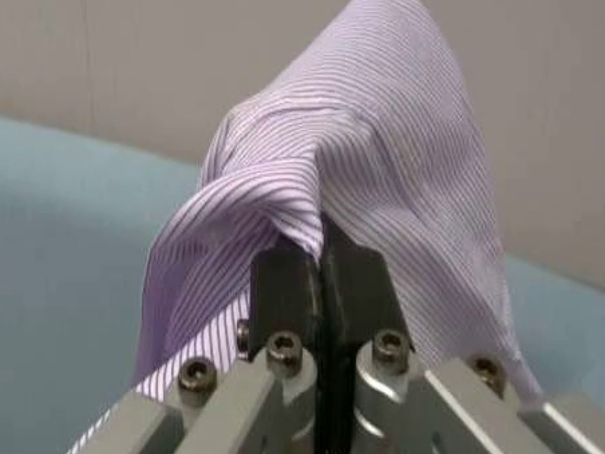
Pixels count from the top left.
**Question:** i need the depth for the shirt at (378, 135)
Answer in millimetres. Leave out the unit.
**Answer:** 152

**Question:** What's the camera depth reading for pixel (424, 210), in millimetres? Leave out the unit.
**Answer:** 165

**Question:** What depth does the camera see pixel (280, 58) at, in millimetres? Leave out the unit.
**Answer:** 460

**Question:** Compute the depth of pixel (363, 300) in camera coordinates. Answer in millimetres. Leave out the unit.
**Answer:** 110

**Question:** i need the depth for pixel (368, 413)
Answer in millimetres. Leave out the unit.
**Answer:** 96

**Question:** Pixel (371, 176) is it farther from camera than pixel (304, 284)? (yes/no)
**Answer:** Yes

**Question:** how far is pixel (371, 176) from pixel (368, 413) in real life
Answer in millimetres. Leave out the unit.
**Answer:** 72

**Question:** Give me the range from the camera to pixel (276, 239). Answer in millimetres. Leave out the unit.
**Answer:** 137

